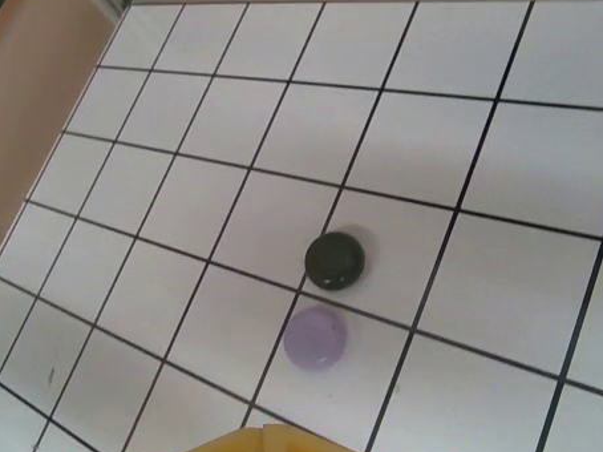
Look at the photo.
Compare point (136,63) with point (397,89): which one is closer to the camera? I'd say point (397,89).
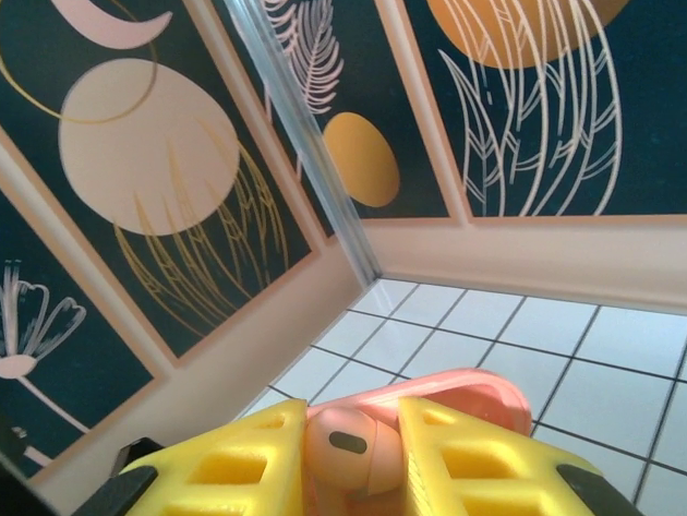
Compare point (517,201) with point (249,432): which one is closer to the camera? I'd say point (249,432).
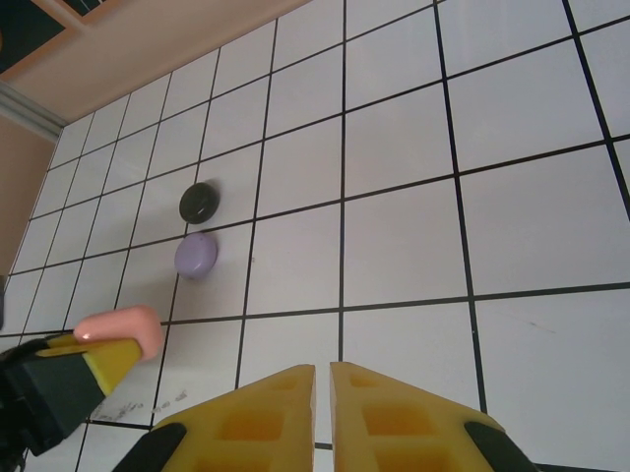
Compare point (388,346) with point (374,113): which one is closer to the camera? I'd say point (388,346).
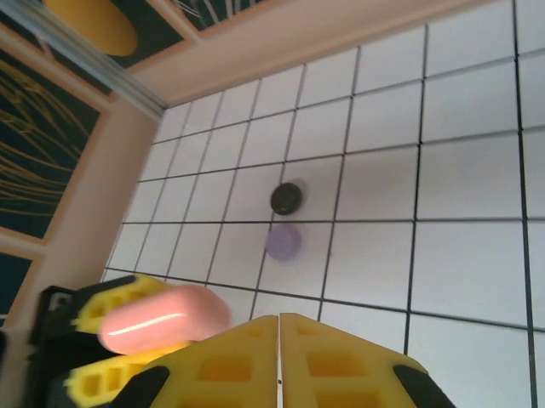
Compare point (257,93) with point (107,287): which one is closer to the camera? I'd say point (107,287).
